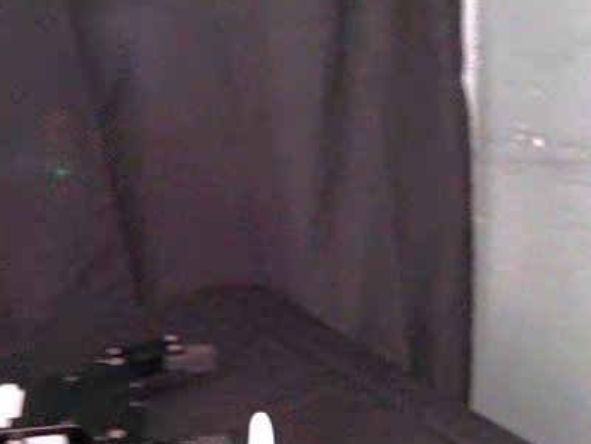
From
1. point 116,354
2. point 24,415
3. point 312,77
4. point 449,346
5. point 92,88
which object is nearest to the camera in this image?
point 24,415

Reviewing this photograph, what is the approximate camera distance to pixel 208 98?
0.789 meters

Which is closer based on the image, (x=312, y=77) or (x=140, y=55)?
(x=140, y=55)

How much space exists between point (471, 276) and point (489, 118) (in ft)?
0.721

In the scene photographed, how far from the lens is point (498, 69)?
0.800 m

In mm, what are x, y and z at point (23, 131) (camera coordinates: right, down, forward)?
(-338, -114, 702)

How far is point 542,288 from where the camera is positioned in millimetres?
806

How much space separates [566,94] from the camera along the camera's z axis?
0.731 metres

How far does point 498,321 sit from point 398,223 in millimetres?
203

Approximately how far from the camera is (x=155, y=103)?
76.7cm

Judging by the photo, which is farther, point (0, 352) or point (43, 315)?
point (43, 315)

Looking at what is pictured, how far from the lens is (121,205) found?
0.782m

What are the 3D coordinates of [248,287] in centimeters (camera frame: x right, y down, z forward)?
(-7.1, 9.8, 86.7)

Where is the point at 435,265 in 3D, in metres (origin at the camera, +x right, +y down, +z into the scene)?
(0.197, 0.063, 0.861)

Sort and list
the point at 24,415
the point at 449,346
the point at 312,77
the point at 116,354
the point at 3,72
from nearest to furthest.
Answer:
the point at 24,415 < the point at 116,354 < the point at 3,72 < the point at 312,77 < the point at 449,346

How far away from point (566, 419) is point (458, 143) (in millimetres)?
400

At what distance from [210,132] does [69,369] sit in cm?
36.2

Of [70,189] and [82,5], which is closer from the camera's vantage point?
[82,5]

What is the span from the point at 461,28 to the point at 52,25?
1.689ft

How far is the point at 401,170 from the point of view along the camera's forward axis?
2.795 feet

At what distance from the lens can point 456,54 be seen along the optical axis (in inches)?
31.93

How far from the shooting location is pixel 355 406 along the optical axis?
21.45 inches

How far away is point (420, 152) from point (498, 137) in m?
0.098
